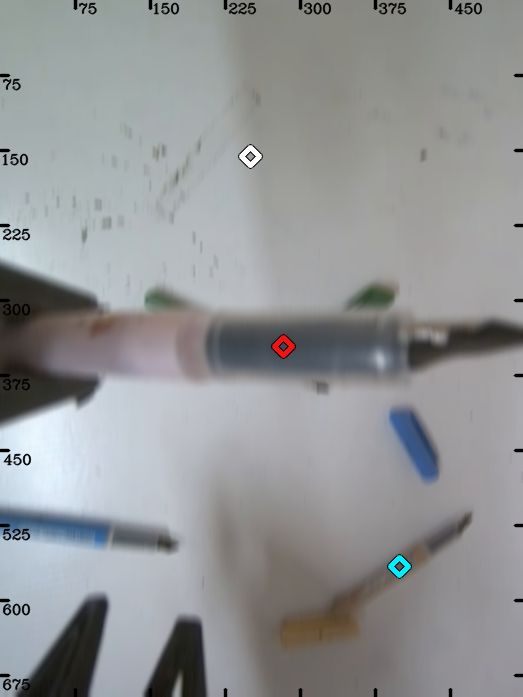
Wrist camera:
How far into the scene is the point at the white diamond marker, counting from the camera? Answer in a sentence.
From the look of it, the point at the white diamond marker is 23.3 cm from the camera.
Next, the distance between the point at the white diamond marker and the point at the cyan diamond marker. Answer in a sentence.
The point at the white diamond marker and the point at the cyan diamond marker sit about 30.4 cm from each other.
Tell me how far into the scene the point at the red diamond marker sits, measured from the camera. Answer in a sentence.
The point at the red diamond marker sits 5.7 cm from the camera.
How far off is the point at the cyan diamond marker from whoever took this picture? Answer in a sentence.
In camera coordinates, the point at the cyan diamond marker has a depth of 29.3 cm.
